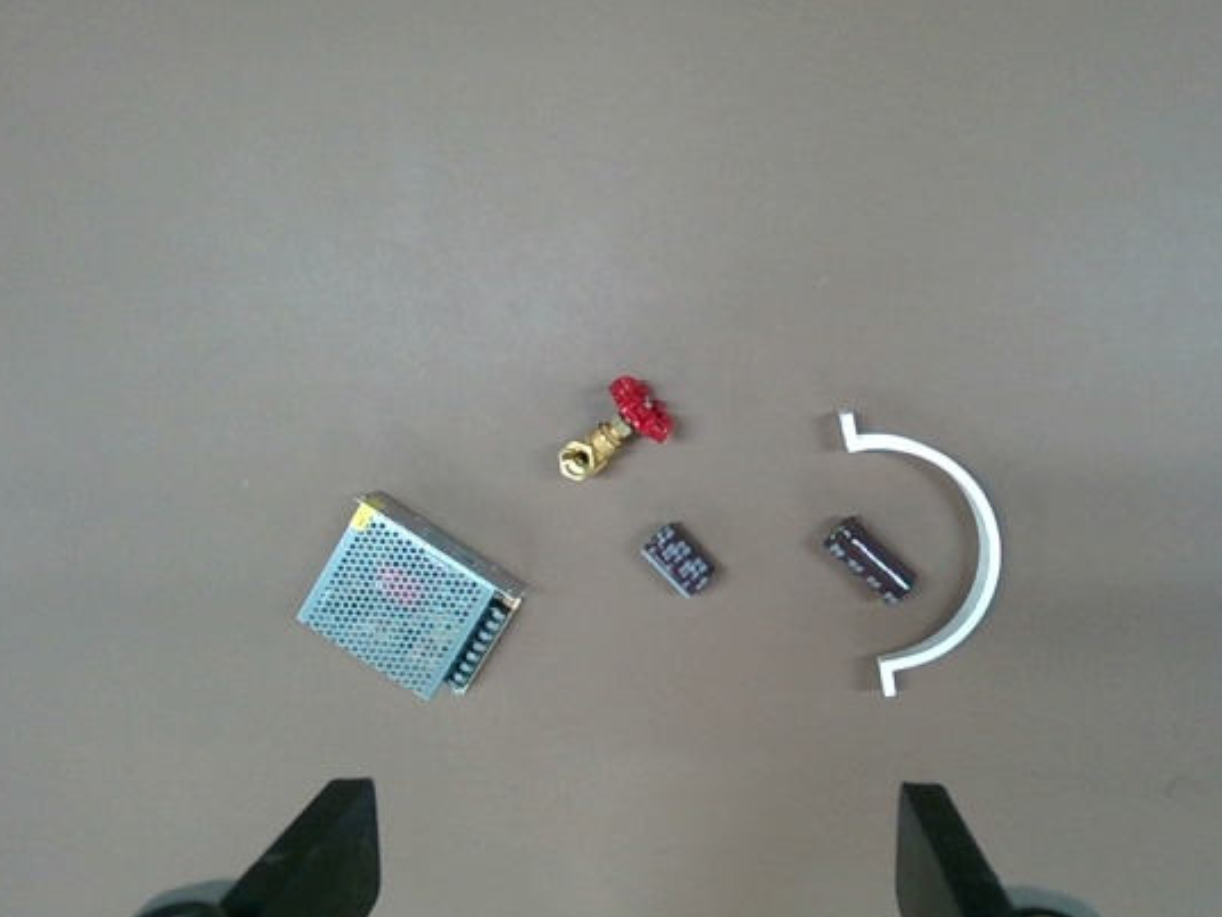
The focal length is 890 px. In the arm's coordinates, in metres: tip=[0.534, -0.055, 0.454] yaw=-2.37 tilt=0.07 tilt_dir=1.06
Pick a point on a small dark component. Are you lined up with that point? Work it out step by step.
Small dark component: pixel (849, 544)
Where the gripper would land: (719, 517)
Gap right in the image ≈ 0.088 m
Gap up in the image ≈ -0.017 m
Image right, in the arm's axes = (cos(yaw), sin(yaw)) = (cos(-2.37), sin(-2.37)) = (-0.717, -0.697)
Image up, in the arm's axes = (-sin(yaw), cos(yaw)) = (0.697, -0.717)
Move = gap right · image right + gap up · image up = 0.088 · (-0.717, -0.697) + (-0.017) · (0.697, -0.717) = (-0.075, -0.049) m
New position = tip + move = (0.534, -0.055) + (-0.075, -0.049) = (0.459, -0.104) m
Length of the move = √((-0.075)² + (-0.049)²) = 0.090 m
Lined up (within 0.02 m)? 0.090 ≥ 0.02, so no
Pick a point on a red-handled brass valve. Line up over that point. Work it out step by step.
Red-handled brass valve: pixel (642, 415)
Where the gripper would land: (719, 517)
Gap right in the image ≈ -0.048 m
Gap up in the image ≈ 0.073 m
Image right, in the arm's axes = (cos(yaw), sin(yaw)) = (cos(-2.37), sin(-2.37)) = (-0.717, -0.697)
Image up, in the arm's axes = (-sin(yaw), cos(yaw)) = (0.697, -0.717)
Move = gap right · image right + gap up · image up = -0.048 · (-0.717, -0.697) + 0.073 · (0.697, -0.717) = (0.085, -0.019) m
New position = tip + move = (0.534, -0.055) + (0.085, -0.019) = (0.619, -0.074) m
Length of the move = √(0.085² + (-0.019)²) = 0.087 m
Lined up before moving (within 0.02 m)? 0.087 ≥ 0.02, so no
